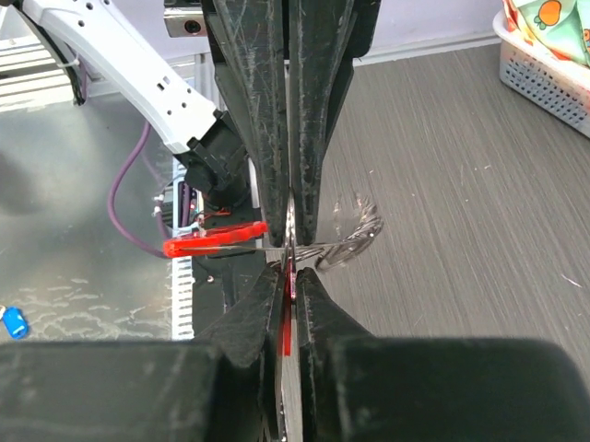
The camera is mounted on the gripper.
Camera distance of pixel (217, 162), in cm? 45.9 cm
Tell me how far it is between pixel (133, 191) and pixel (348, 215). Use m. 0.327 m
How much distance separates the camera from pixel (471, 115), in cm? 61.8 cm
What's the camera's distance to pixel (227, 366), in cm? 4.2 cm
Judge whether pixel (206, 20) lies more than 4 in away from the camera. Yep
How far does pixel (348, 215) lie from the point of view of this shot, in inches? 21.9 in
